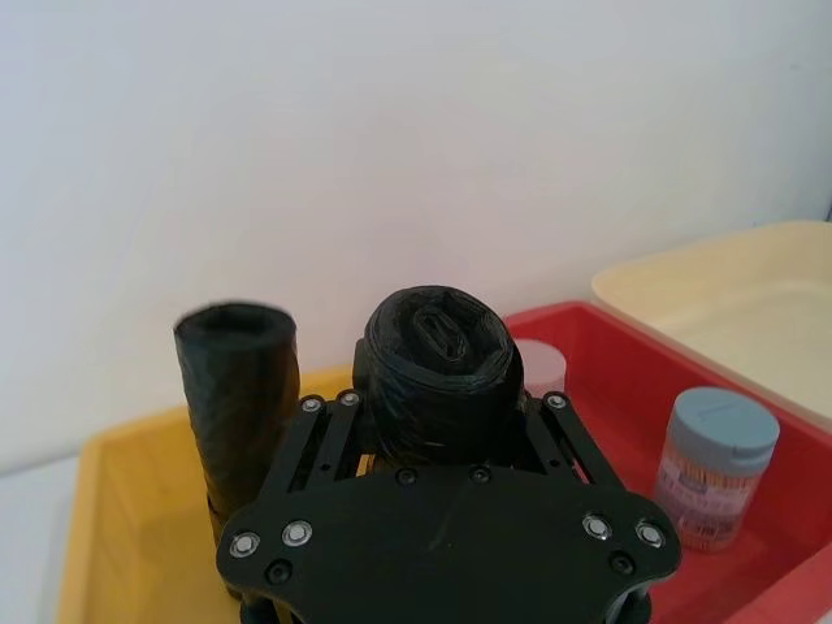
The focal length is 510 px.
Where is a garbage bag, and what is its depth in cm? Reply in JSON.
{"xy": [443, 364], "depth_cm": 14.3}
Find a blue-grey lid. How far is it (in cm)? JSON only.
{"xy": [720, 428], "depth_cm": 28.0}
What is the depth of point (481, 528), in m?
0.106
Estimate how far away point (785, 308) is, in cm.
58.0
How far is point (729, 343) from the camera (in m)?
0.549
